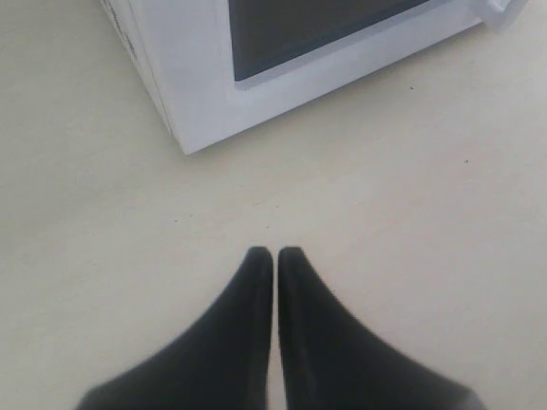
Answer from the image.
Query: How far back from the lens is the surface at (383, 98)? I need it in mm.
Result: Around 471 mm.
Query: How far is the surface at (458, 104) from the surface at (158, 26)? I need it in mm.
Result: approx 318 mm
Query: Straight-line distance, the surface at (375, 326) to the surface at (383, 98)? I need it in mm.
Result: It comes to 227 mm.
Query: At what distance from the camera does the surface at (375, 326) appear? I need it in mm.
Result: I'd say 380 mm.
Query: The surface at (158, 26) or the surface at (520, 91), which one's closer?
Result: The surface at (158, 26) sits closer.
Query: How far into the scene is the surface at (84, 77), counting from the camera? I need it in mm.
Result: Depth: 481 mm.
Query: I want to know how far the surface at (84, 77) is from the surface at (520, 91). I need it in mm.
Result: The distance is about 448 mm.
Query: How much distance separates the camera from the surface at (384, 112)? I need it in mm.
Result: It's roughly 464 mm from the lens.
